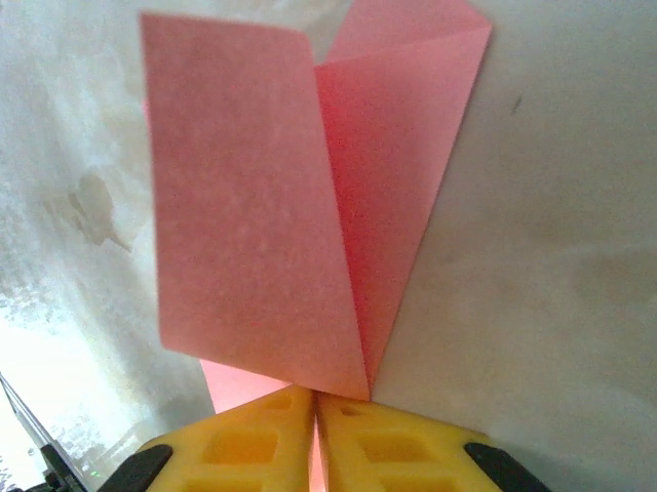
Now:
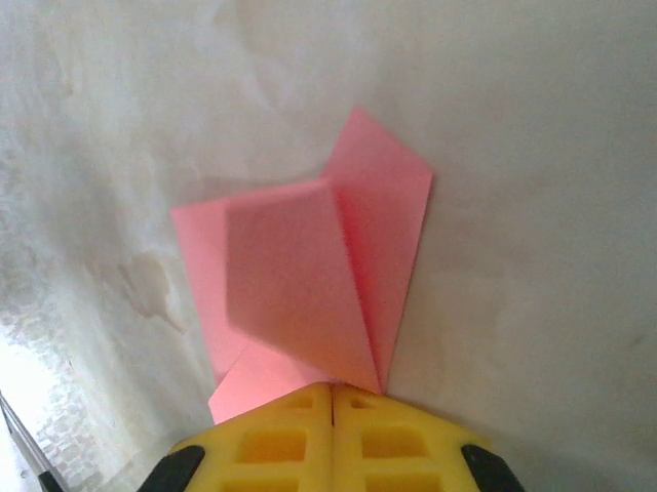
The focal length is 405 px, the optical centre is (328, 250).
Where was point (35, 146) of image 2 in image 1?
out of view
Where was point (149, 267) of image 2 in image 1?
[93, 186]
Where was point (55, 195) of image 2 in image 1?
[7, 135]
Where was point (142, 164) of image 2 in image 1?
[70, 69]
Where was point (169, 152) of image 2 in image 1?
[90, 44]
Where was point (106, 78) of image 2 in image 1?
out of view
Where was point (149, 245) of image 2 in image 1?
[89, 161]
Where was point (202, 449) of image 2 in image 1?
on the gripper
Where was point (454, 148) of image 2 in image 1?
out of view
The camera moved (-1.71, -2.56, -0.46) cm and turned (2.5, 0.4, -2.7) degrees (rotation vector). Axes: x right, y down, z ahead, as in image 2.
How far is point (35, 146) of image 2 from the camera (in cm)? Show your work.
Match in image 1: out of view, so can't triangulate
Depth by eye ≈ 18.6 cm
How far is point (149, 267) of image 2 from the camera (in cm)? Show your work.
Match in image 1: (93, 186)
Lens distortion: small
With the camera's turn undone = (93, 186) rotated by (-2.5, -0.4, 2.7) degrees = (94, 193)
Disparity in y = 193 - 267 = -74 px
Pixels from centre = 193 - 250 = -57 px
Depth = (focal length · move down - pixels from centre · move ahead) / disparity = (405 · (-2.56) - (-57) · (-0.46)) / (-74) = (-1036.8 - 26.22) / (-74) = -1063.02 / (-74) = 14.4 cm
